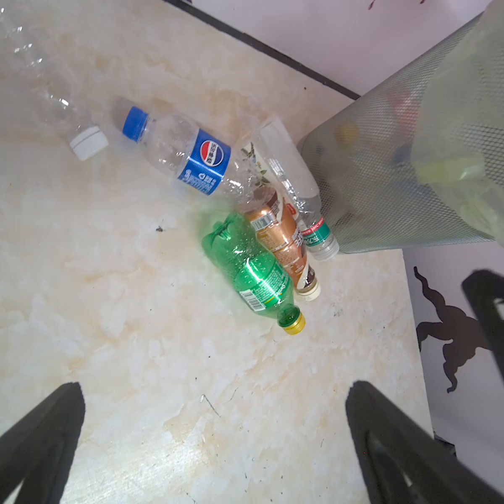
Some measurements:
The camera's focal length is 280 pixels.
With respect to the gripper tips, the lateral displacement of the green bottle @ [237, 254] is 3.1 centimetres to the right.
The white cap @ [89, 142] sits 24.2 centimetres from the gripper's fingertips.
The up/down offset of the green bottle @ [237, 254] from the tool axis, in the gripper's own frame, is 6.4 centimetres down.
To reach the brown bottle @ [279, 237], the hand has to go right.
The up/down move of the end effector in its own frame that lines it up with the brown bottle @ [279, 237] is 6.3 centimetres down.
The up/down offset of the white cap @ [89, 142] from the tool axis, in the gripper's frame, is 4.7 centimetres up.
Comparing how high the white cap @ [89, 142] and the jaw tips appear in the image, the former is higher.
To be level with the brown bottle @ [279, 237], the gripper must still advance 24.5 centimetres.
